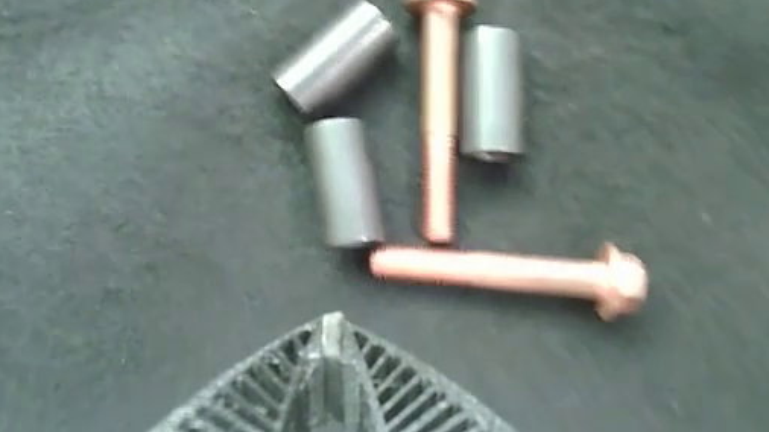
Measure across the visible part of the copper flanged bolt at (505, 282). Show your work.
Real size ≈ 6.3 cm
Endpoints: (417, 282), (648, 282)
Size in pixels = 648 - 417 = 231 px
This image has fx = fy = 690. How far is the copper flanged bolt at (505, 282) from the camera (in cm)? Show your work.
Distance = focal length · real size / size in pixels = 690 · 6.3 / 231 = 18.8 cm
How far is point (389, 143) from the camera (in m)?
0.20
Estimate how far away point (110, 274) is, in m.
0.20
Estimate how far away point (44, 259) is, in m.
0.20
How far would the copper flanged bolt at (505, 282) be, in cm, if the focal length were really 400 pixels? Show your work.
Distance = focal length · real size / size in pixels = 400 · 6.3 / 231 = 10.9 cm
